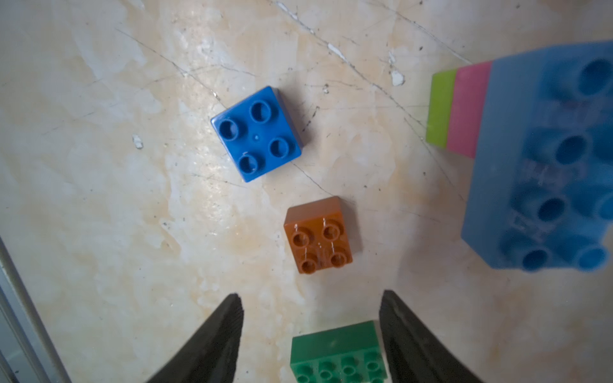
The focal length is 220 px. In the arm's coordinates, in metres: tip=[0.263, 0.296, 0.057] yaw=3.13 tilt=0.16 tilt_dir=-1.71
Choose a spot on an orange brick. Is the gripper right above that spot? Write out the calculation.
Orange brick: pixel (319, 235)
Going straight down, the gripper lands at: (307, 270)
Error right in the image ≈ 0.006 m
Error up in the image ≈ 0.019 m
Image right, in the arm's axes = (cos(yaw), sin(yaw)) = (cos(3.13), sin(3.13)) = (-1.000, 0.012)
Image up, in the arm's axes = (-sin(yaw), cos(yaw)) = (-0.012, -1.000)
Move = error right · image right + error up · image up = 0.006 · (-1.000, 0.012) + 0.019 · (-0.012, -1.000) = (-0.006, -0.019) m
New position = tip + move = (0.263, 0.296) + (-0.006, -0.019) = (0.257, 0.277) m
Distance to move = √((-0.006)² + (-0.019)²) = 0.01992 m
Lined up (within 0.02 m)? 0.01992 < 0.02, so yes
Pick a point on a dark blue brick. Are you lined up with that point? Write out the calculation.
Dark blue brick: pixel (256, 135)
Going straight down, the gripper lands at: (307, 270)
Error right in the image ≈ -0.025 m
Error up in the image ≈ 0.069 m
Image right, in the arm's axes = (cos(yaw), sin(yaw)) = (cos(3.13), sin(3.13)) = (-1.000, 0.012)
Image up, in the arm's axes = (-sin(yaw), cos(yaw)) = (-0.012, -1.000)
Move = error right · image right + error up · image up = -0.025 · (-1.000, 0.012) + 0.069 · (-0.012, -1.000) = (0.024, -0.069) m
New position = tip + move = (0.263, 0.296) + (0.024, -0.069) = (0.287, 0.227) m
Distance to move = √(0.024² + (-0.069)²) = 0.073 m
Lined up (within 0.02 m)? 0.073 ≥ 0.02, so no
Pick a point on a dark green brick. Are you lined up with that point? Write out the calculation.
Dark green brick: pixel (338, 354)
Going straight down, the gripper lands at: (307, 270)
Error right in the image ≈ 0.021 m
Error up in the image ≈ -0.068 m
Image right, in the arm's axes = (cos(yaw), sin(yaw)) = (cos(3.13), sin(3.13)) = (-1.000, 0.012)
Image up, in the arm's axes = (-sin(yaw), cos(yaw)) = (-0.012, -1.000)
Move = error right · image right + error up · image up = 0.021 · (-1.000, 0.012) + (-0.068) · (-0.012, -1.000) = (-0.020, 0.068) m
New position = tip + move = (0.263, 0.296) + (-0.020, 0.068) = (0.243, 0.364) m
Distance to move = √((-0.020)² + 0.068²) = 0.071 m
Lined up (within 0.02 m)? 0.071 ≥ 0.02, so no
